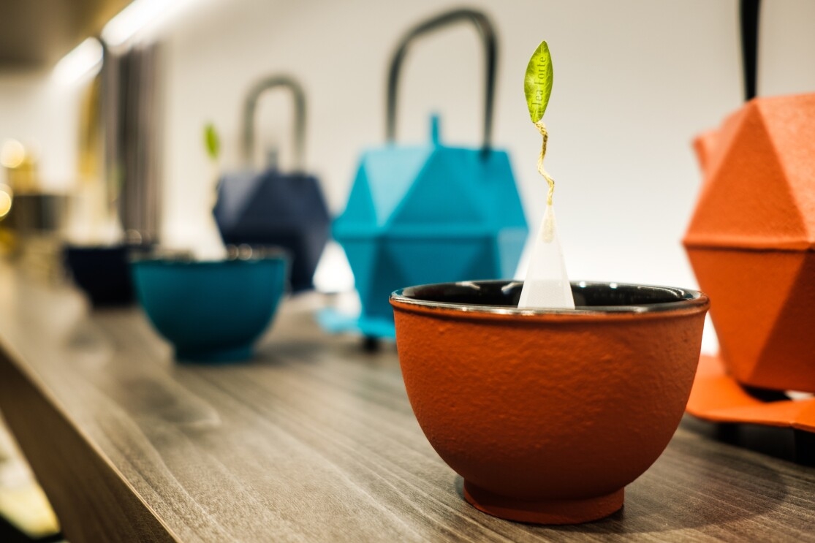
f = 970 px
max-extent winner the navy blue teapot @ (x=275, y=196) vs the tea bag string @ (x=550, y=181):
the navy blue teapot
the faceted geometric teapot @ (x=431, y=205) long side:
0.179 m
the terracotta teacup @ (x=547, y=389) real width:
0.089 m
